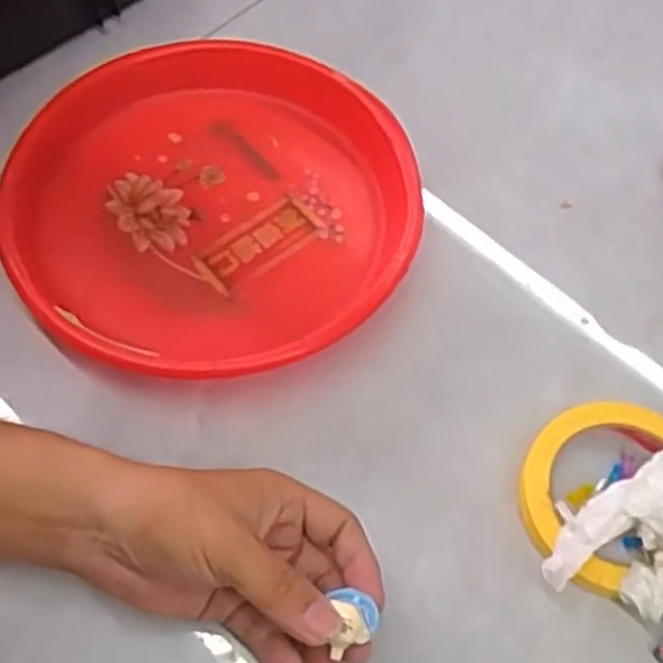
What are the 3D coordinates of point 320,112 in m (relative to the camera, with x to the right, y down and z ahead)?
(-0.008, -0.148, 0.575)

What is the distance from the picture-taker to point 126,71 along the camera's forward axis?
0.57 metres

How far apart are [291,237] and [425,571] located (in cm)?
22.4

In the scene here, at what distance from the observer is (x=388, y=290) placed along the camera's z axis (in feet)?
1.62

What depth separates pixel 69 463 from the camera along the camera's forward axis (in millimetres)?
392

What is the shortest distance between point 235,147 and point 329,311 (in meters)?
0.16

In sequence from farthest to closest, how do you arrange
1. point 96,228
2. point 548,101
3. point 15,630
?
point 548,101 → point 96,228 → point 15,630

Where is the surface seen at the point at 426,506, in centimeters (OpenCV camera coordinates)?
(5.2, 9.6, 46.2)

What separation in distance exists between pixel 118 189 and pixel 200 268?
0.267 ft

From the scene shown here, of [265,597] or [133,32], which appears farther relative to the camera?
[133,32]

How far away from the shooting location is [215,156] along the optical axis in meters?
0.57

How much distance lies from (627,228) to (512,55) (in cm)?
15.7

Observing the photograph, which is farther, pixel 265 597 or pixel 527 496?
pixel 527 496

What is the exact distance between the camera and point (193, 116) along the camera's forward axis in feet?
1.90

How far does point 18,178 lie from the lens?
1.703 feet

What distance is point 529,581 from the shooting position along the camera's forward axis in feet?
1.45

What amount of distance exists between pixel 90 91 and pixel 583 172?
335 millimetres

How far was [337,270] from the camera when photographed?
52.1 centimetres

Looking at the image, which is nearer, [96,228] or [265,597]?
[265,597]

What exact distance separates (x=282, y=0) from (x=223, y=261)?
245 millimetres

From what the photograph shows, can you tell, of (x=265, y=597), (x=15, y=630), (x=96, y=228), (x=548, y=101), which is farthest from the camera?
(x=548, y=101)

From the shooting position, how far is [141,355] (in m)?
0.47

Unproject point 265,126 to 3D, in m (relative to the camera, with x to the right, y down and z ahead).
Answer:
(-0.045, -0.140, 0.580)
